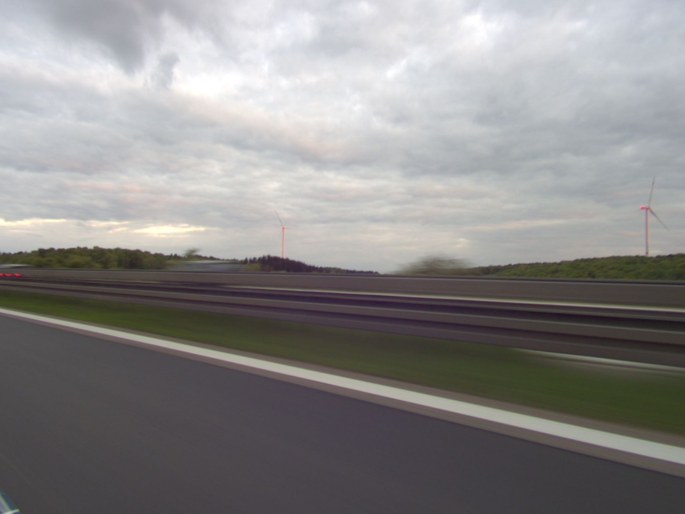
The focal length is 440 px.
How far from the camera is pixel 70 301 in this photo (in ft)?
47.2

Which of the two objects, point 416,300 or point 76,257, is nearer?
point 416,300

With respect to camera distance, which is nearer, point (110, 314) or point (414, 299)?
point (414, 299)

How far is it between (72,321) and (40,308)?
12.5 ft

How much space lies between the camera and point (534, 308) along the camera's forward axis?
708cm

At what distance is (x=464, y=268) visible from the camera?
2532cm

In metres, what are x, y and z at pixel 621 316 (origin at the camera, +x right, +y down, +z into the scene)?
(3.78, 0.78, 6.18)

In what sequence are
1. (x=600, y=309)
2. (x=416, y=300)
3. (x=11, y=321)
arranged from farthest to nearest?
(x=11, y=321)
(x=416, y=300)
(x=600, y=309)

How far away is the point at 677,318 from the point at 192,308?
7693 mm

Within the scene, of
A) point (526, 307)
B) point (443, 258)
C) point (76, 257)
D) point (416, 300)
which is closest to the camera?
point (526, 307)

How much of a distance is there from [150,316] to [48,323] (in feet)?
8.73

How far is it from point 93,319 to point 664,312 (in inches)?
455

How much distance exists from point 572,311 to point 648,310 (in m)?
0.93

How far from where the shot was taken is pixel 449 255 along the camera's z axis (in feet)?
87.9

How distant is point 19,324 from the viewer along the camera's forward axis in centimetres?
1025

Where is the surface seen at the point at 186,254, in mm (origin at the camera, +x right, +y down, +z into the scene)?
(-14268, -216, 40105)

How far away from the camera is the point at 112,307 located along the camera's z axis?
1224 centimetres

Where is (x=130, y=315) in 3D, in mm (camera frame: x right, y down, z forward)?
(-5224, 1391, 10823)

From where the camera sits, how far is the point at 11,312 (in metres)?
12.9

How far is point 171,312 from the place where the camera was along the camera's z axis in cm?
988

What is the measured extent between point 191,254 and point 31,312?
27237 millimetres

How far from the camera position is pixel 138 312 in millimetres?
10962

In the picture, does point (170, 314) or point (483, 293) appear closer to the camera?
point (483, 293)
